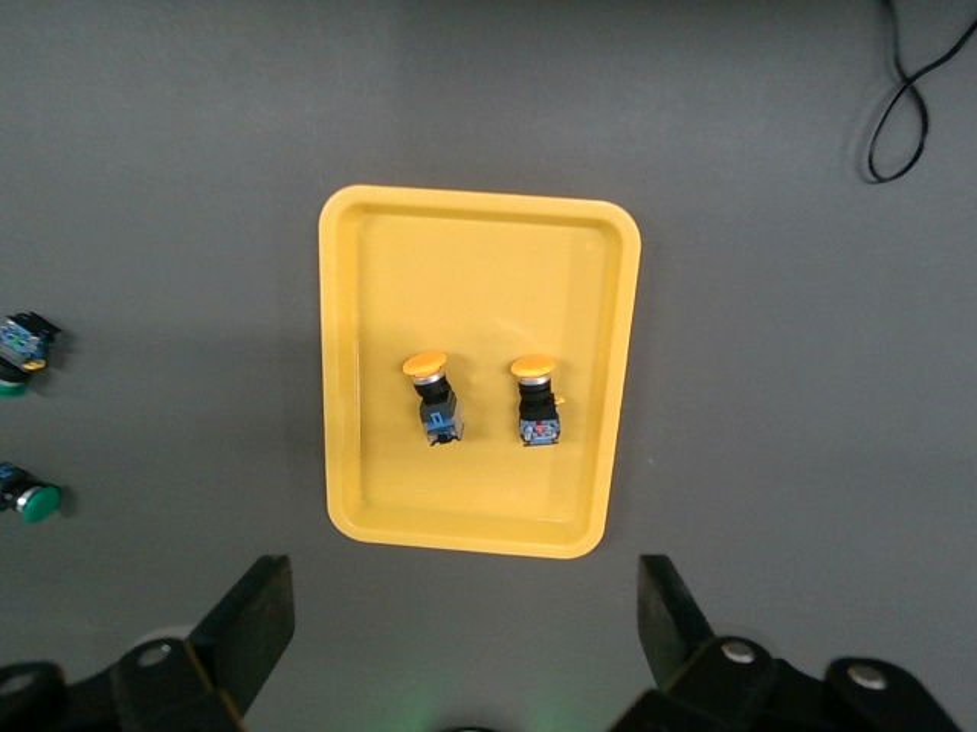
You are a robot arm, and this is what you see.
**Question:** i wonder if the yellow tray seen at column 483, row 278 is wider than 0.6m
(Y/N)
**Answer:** N.

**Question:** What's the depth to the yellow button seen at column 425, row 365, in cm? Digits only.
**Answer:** 51.4

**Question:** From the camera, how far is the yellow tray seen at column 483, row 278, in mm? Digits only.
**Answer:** 525

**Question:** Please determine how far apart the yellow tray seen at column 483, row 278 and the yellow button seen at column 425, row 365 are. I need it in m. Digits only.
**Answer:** 0.093

